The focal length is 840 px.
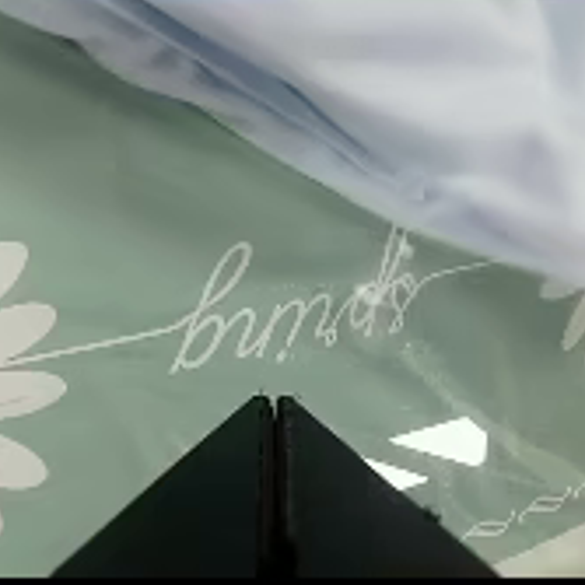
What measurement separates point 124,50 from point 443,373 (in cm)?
16.6

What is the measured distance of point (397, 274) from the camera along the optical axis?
0.29 m

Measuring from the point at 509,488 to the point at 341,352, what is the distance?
11.5 cm

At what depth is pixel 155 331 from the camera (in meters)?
0.25

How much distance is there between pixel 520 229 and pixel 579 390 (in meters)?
0.09

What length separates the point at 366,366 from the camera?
0.967 ft

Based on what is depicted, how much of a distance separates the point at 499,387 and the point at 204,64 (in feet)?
0.58

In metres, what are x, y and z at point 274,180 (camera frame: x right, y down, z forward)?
(-0.005, -0.035, 0.260)

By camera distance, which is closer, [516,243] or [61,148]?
[61,148]

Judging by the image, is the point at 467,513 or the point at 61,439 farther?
the point at 467,513

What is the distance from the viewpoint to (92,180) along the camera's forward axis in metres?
0.23

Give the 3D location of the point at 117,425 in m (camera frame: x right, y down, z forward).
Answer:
(-0.051, 0.039, 0.247)

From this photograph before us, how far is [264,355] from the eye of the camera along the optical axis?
270 mm

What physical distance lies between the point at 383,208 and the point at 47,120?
0.384ft

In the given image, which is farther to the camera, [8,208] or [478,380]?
[478,380]

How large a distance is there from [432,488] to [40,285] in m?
0.17

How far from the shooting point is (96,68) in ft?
0.73

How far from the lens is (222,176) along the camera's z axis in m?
0.25

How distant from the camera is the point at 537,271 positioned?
33.4 cm

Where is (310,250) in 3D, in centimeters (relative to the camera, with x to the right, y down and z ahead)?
(0.6, -1.4, 27.2)

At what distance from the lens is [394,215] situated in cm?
28.8
